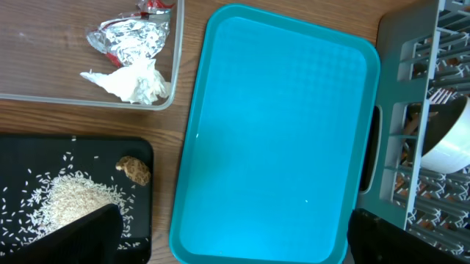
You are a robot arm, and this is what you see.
If x were measured rightward from the left edge, which of the silver foil wrapper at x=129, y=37 and the image centre would have the higher x, the object or the centre?
The centre.
If a spotlight crossed the photo starting at the left edge, would it light the silver foil wrapper after or before lighting the centre?
Before.
